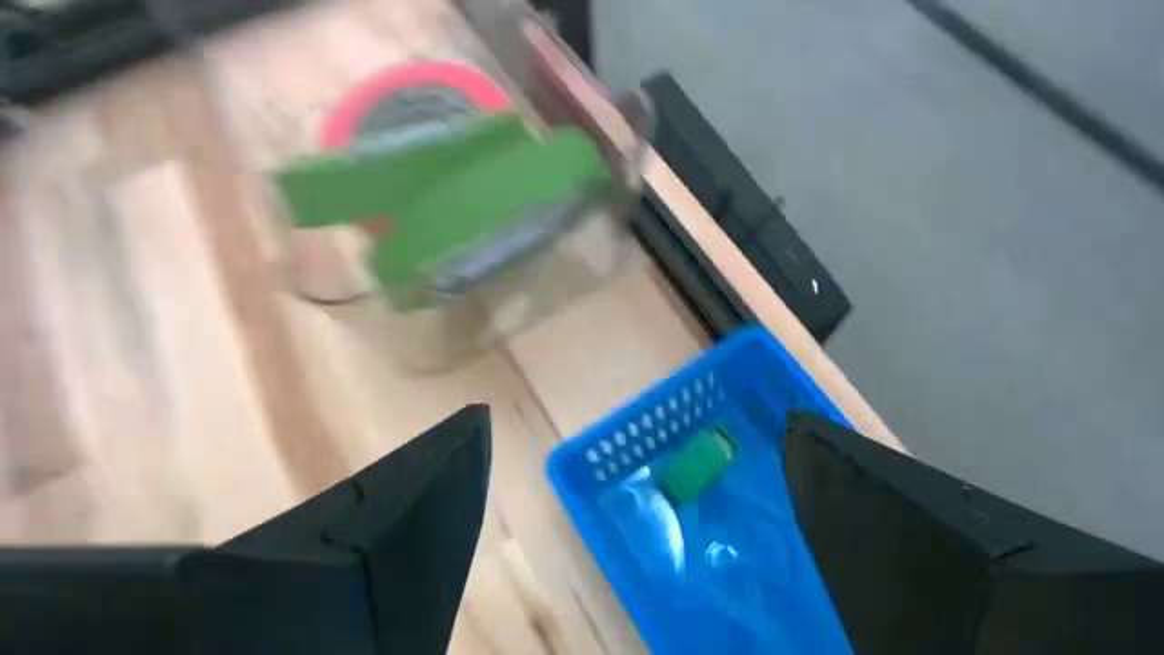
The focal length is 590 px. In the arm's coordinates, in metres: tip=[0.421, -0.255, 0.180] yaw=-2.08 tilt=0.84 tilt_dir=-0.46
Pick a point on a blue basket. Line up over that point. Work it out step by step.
Blue basket: pixel (704, 563)
Spot straight below the gripper: (628, 550)
Offset right in the picture ≈ 0.035 m
Offset up in the picture ≈ -0.005 m
Picture right, in the arm's axes = (cos(yaw), sin(yaw)) = (cos(-2.08), sin(-2.08)) = (-0.487, -0.873)
Picture up, in the arm's axes = (-sin(yaw), cos(yaw)) = (0.873, -0.487)
Move = offset right × picture right + offset up × picture up = 0.035 × (-0.487, -0.873) + (-0.005) × (0.873, -0.487) = (-0.021, -0.028) m
Target = tip + move = (0.421, -0.255) + (-0.021, -0.028) = (0.400, -0.283) m
Length of the move = √((-0.021)² + (-0.028)²) = 0.035 m
Lined up before moving (within 0.02 m)? 0.035 ≥ 0.02, so no
